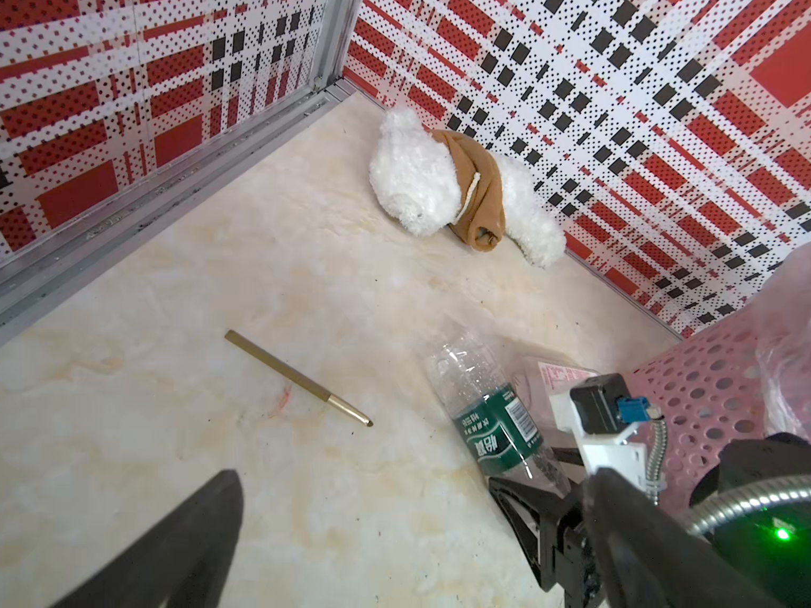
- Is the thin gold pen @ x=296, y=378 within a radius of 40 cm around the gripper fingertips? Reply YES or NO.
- YES
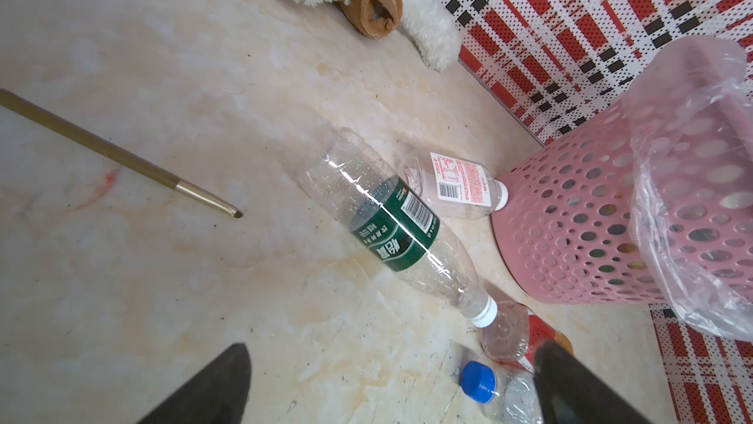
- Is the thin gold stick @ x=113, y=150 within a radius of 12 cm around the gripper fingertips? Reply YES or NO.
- NO
